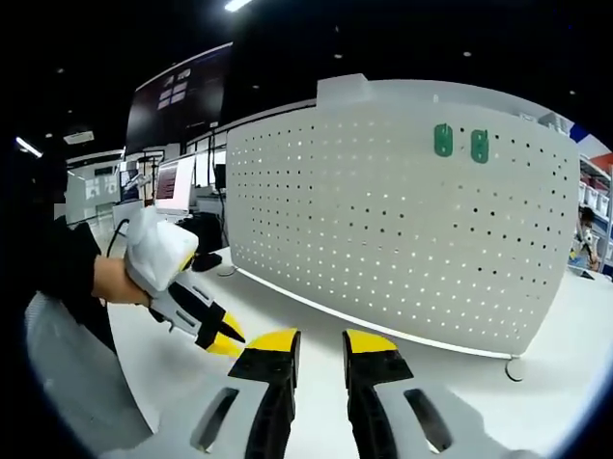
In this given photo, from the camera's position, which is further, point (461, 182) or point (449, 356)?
point (449, 356)

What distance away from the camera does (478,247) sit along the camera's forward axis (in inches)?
7.79

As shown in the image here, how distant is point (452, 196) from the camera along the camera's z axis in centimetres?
21.0

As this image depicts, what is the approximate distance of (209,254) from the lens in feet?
1.945

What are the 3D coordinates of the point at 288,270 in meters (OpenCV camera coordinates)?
(-0.038, 0.083, 0.410)

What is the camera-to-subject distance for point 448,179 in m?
0.209

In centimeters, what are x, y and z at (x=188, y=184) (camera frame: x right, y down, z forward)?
(-44.6, -17.1, 66.8)

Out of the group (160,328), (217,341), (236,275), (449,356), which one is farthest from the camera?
(236,275)

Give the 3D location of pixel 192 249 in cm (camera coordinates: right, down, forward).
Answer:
(-11.7, 1.9, 18.5)

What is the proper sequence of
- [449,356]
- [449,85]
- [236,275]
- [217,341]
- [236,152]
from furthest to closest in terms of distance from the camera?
1. [449,85]
2. [236,275]
3. [236,152]
4. [449,356]
5. [217,341]

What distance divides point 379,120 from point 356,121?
1.42 inches

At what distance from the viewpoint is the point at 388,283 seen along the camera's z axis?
11.33 inches

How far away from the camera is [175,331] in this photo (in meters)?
0.277

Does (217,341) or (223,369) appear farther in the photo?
(223,369)

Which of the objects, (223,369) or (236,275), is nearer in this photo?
(223,369)

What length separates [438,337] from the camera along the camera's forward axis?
0.809ft

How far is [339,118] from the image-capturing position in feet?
0.919

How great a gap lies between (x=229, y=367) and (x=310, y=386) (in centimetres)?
11.7

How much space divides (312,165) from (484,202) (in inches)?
10.53

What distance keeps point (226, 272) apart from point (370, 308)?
1.244 ft

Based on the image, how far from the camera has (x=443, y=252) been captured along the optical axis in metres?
0.230

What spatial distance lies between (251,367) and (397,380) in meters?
0.053

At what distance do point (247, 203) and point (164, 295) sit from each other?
302 millimetres
